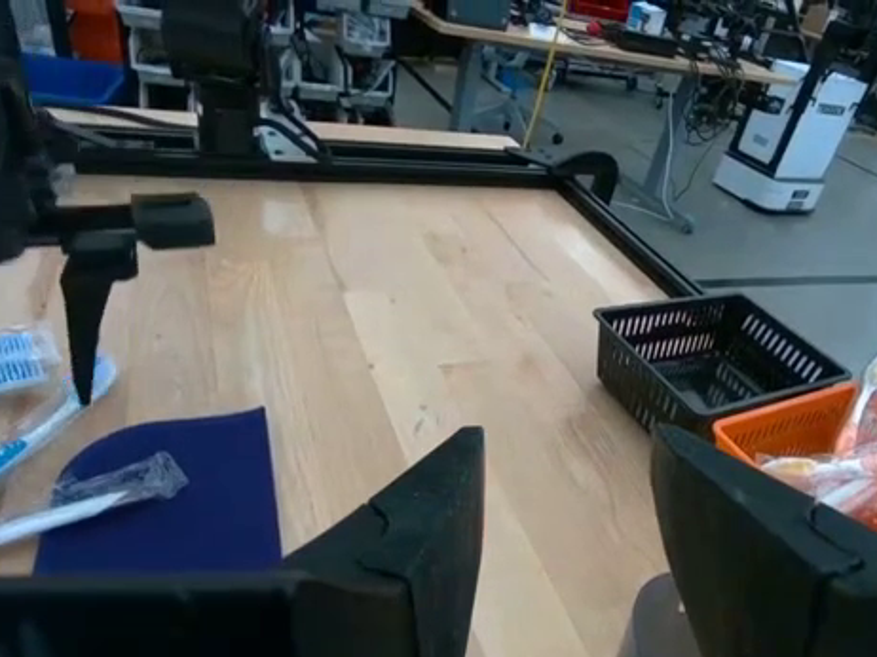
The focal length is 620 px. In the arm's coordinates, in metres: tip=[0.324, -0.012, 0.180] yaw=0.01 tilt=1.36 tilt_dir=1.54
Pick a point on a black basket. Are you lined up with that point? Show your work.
Black basket: pixel (699, 357)
Going straight down, the gripper lands: below the picture
Gap right in the picture ≈ 0.177 m
Gap up in the picture ≈ 0.329 m
Picture right, in the arm's axes = (cos(yaw), sin(yaw)) = (cos(0.01), sin(0.01)) = (1.000, 0.010)
Picture up, in the arm's axes = (-sin(yaw), cos(yaw)) = (-0.010, 1.000)
Move = gap right × picture right + gap up × picture up = 0.177 × (1.000, 0.010) + 0.329 × (-0.010, 1.000) = (0.174, 0.331) m
Goal = tip + move = (0.324, -0.012) + (0.174, 0.331) = (0.498, 0.319) m
Length of the move = √(0.174² + 0.331²) = 0.374 m
Lined up (within 0.02 m)? 0.374 ≥ 0.02, so no
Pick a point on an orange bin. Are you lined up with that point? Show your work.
Orange bin: pixel (792, 428)
Going straight down, the gripper lands: below the picture
Gap right in the picture ≈ 0.194 m
Gap up in the picture ≈ 0.210 m
Picture right, in the arm's axes = (cos(yaw), sin(yaw)) = (cos(0.01), sin(0.01)) = (1.000, 0.010)
Picture up, in the arm's axes = (-sin(yaw), cos(yaw)) = (-0.010, 1.000)
Move = gap right × picture right + gap up × picture up = 0.194 × (1.000, 0.010) + 0.210 × (-0.010, 1.000) = (0.192, 0.212) m
Goal = tip + move = (0.324, -0.012) + (0.192, 0.212) = (0.516, 0.200) m
Length of the move = √(0.192² + 0.212²) = 0.286 m
Lined up (within 0.02 m)? 0.286 ≥ 0.02, so no
